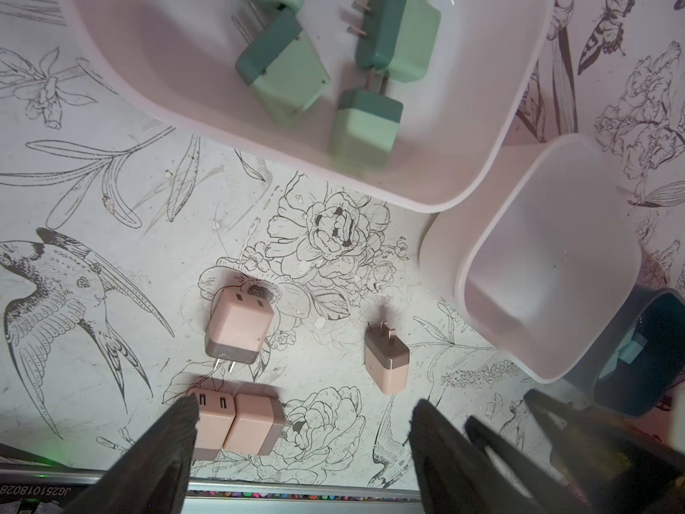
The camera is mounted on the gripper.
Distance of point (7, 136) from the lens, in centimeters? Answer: 13.7 centimeters
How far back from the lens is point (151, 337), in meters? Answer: 0.206 meters
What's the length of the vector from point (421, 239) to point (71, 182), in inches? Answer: 11.0 inches
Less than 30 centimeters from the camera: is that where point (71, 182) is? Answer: Yes
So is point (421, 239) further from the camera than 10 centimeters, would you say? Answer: Yes
